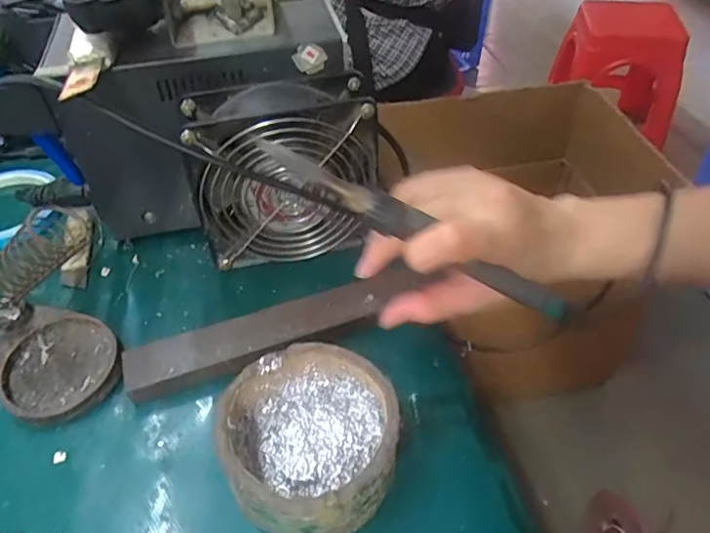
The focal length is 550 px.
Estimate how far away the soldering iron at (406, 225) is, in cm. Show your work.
Opposite edges: (261, 148), (571, 307)
Physical size across the view ≈ 17.6 cm
Size in pixels = √((571 - 261)² + (307 - 148)²) = 348 px
Distance from the camera = focal length × physical size / size in pixels = 550 × 17.6 / 348 = 27.8 cm
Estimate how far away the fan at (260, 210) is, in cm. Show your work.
Opposite edges: (196, 175), (377, 175)
Physical size across the view ≈ 12.0 cm
Size in pixels = 377 - 196 = 181 px
Distance from the camera = focal length × physical size / size in pixels = 550 × 12.0 / 181 = 36.5 cm
